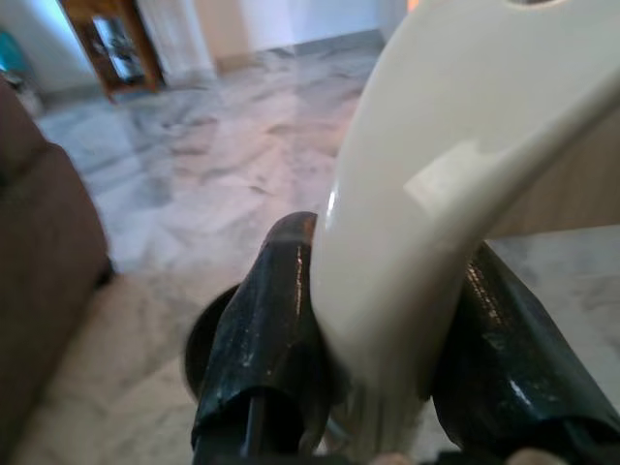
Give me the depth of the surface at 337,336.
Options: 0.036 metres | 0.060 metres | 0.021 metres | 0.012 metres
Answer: 0.060 metres
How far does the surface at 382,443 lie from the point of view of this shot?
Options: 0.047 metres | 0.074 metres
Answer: 0.074 metres
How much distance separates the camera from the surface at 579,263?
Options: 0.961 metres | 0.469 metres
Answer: 0.961 metres
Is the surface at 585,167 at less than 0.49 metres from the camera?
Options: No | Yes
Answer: No
